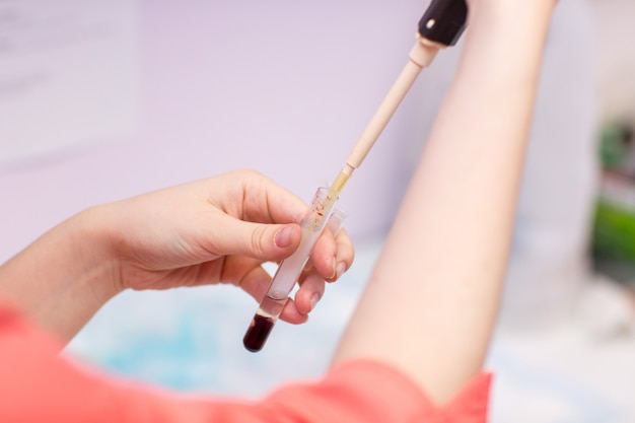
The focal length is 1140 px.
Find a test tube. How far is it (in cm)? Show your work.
Position in the image: (293, 268)
Edge pixels: (249, 349), (332, 197)
Size in the image = √((332 - 249)² + (349 - 197)²) = 173 px
Real size ≈ 9.3 cm
Depth = focal length · real size / size in the image = 1140 · 9.3 / 173 = 61.3 cm
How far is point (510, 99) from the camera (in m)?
0.620
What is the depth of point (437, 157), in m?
0.624
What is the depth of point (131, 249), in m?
0.622
